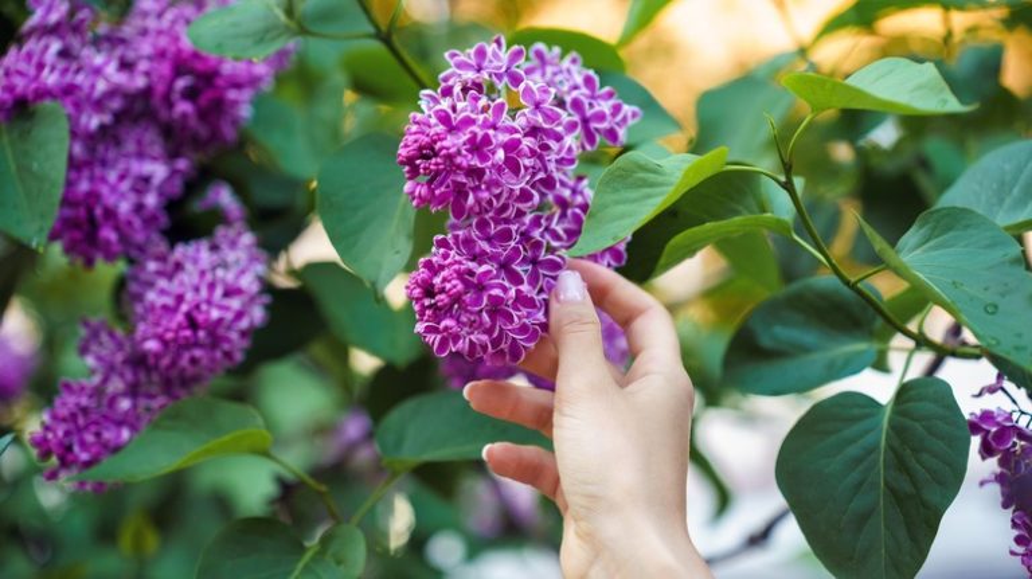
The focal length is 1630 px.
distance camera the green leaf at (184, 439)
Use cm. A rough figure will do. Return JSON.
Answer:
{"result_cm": 79}
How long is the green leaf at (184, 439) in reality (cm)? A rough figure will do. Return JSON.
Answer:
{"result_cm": 9}
